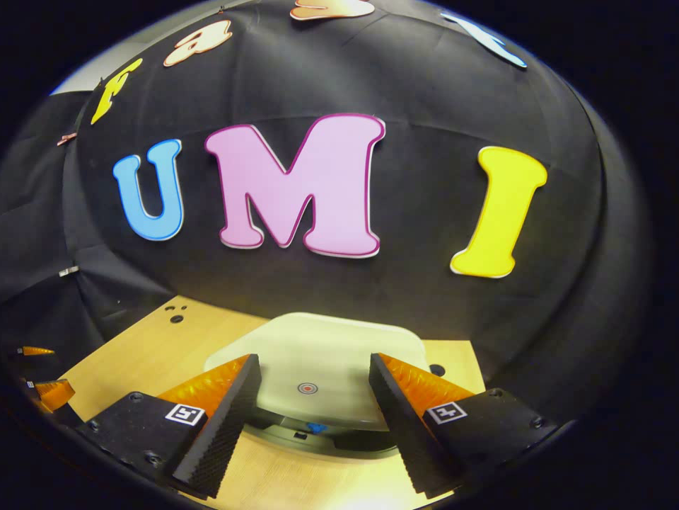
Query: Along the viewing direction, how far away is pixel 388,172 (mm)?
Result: 336
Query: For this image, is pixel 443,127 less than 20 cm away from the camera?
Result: no
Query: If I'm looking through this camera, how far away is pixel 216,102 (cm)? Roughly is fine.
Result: 30
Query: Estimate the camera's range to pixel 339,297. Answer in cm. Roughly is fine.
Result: 50
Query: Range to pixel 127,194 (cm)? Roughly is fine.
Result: 40
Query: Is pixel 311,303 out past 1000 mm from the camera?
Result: no
